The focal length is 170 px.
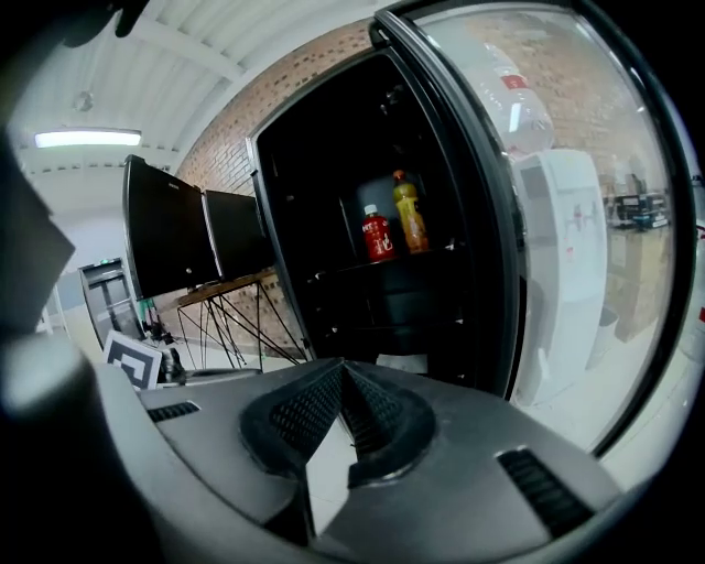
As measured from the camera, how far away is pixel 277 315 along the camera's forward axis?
4.085ft

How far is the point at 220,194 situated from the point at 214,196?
51 mm

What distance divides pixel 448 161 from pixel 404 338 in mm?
576

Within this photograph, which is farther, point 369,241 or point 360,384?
point 369,241

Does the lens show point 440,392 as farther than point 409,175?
No

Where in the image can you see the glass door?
[551, 220]

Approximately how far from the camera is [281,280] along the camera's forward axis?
33.4cm

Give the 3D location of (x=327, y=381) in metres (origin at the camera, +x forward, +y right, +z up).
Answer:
(0.087, -0.014, -0.063)

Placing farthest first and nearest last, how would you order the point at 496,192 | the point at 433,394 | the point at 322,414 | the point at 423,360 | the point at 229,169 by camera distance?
the point at 229,169
the point at 423,360
the point at 496,192
the point at 322,414
the point at 433,394

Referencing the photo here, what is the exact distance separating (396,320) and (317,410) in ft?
1.852

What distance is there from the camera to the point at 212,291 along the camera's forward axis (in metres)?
0.529

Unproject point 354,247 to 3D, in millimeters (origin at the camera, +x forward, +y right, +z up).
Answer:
(593, 8, 100)

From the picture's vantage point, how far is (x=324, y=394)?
0.276 feet

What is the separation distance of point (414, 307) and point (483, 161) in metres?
0.516

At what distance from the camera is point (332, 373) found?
0.091 m

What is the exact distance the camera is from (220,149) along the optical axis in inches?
45.03

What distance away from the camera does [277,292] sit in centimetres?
121.4

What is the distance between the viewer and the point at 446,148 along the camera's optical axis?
162 millimetres
